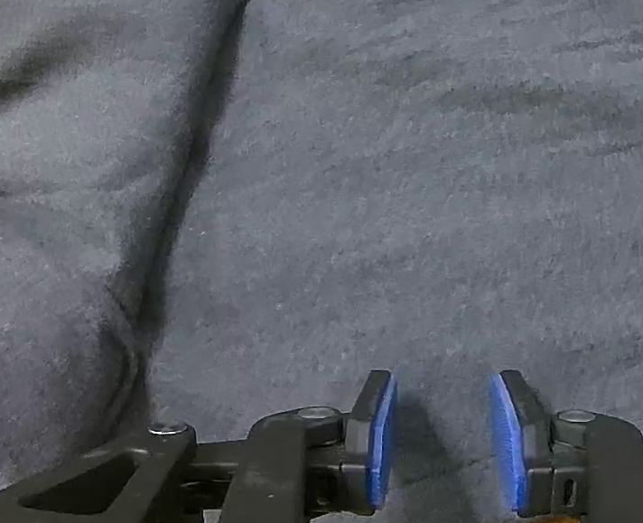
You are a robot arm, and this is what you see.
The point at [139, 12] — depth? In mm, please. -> Roughly 227 mm.
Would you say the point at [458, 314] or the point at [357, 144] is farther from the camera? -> The point at [357, 144].
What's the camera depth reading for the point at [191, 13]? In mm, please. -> Roughly 225 mm.
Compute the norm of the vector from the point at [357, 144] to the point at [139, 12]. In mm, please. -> Roughly 99 mm.
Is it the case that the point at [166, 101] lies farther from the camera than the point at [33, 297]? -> Yes.
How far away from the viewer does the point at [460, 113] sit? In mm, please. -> Roughly 192 mm.
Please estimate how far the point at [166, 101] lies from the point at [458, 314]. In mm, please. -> Roughly 116 mm.
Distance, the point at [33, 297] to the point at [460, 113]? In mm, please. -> Roughly 135 mm.
